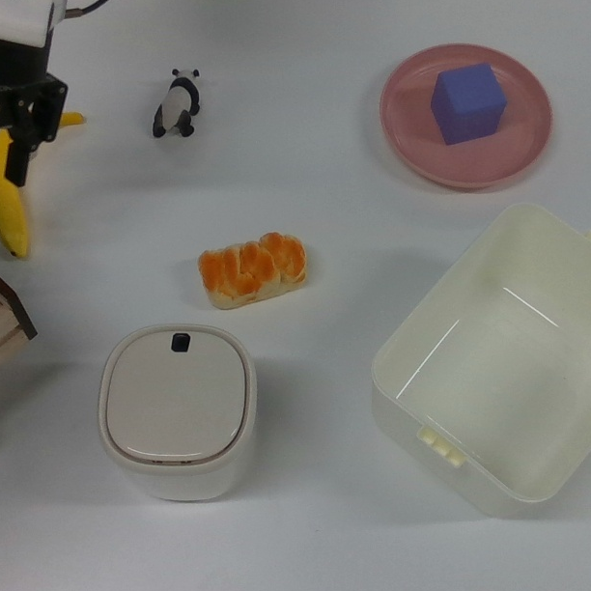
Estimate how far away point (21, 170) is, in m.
0.796
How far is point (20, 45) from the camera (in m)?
0.677
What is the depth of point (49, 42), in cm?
70.4
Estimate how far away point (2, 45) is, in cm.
67.2
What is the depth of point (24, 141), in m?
0.776
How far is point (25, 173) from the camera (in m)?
0.802
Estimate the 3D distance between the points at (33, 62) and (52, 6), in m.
0.071
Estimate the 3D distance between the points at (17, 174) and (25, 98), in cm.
9.0
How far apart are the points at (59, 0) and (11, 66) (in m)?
0.067
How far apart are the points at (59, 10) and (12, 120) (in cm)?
12.4
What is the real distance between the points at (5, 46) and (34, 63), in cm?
2.8
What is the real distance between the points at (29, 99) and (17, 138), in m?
0.048
